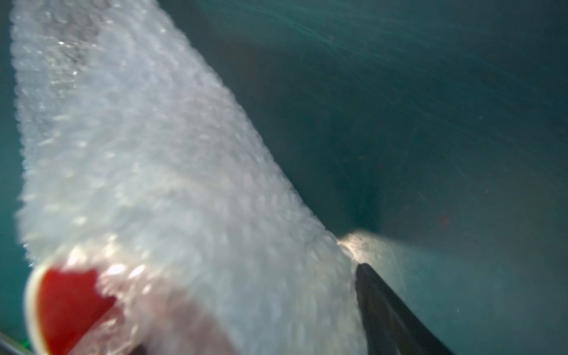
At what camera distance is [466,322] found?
11.3 cm

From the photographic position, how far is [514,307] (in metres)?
0.106

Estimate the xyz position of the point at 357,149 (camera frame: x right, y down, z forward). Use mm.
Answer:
(42, -13, 112)

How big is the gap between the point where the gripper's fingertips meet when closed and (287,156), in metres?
0.066

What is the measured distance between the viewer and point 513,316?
0.351ft

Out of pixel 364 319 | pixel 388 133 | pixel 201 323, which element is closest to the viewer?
pixel 201 323

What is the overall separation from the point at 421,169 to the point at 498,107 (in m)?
0.041

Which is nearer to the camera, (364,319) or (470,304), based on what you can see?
(364,319)

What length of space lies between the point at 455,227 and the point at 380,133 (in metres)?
0.062

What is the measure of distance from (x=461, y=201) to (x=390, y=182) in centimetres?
3.5

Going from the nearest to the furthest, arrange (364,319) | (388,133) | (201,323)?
(201,323), (364,319), (388,133)

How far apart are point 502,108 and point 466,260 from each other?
74 mm

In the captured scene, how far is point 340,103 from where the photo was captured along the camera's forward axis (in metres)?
0.110

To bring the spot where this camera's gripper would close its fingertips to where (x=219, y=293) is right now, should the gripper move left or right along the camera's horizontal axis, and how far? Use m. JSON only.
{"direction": "left", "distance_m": 0.023}

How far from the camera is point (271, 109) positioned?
0.119 meters

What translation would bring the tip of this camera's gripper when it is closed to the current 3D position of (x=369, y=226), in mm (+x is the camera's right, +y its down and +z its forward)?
(51, -21, 22)

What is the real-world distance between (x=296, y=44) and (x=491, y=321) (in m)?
0.179

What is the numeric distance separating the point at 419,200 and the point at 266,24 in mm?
125

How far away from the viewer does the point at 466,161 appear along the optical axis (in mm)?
101

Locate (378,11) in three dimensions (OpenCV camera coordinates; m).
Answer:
(0.048, -0.075, 0.099)

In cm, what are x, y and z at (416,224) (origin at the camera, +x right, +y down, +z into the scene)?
(7.5, 2.6, 11.1)

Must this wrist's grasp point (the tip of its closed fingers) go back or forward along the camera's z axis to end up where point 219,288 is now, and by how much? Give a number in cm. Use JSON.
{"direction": "back", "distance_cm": 2.4}

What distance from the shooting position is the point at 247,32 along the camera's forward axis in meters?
0.115

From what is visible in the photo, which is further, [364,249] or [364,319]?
[364,249]

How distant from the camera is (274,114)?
0.392 ft

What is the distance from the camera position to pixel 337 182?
0.118 meters

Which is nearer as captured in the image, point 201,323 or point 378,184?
point 201,323
